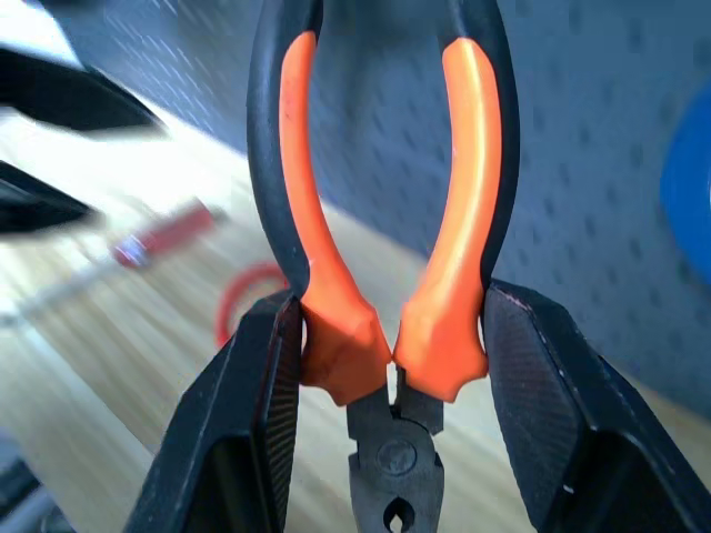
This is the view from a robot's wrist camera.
Quick one: depth of the spot at pixel (431, 311) in centimetres? No need to be exact. Just the number.
Answer:
9
Tell me if the handles at (467, 201) is beyond 19 centimeters from the camera.
Answer:
No.
The spot at pixel (278, 483) — depth in centimetres? No need to be exact. Just the number.
Answer:
7
how far past the spot at pixel (190, 405) is the spot at pixel (386, 82), depth-wise
(in centimetres) No need to be exact. Just the number.
Answer:
21
How far does the spot at pixel (681, 352) lie from the point of view of this shot in centimetres? No need to be exact. Just the number.
Answer:
27
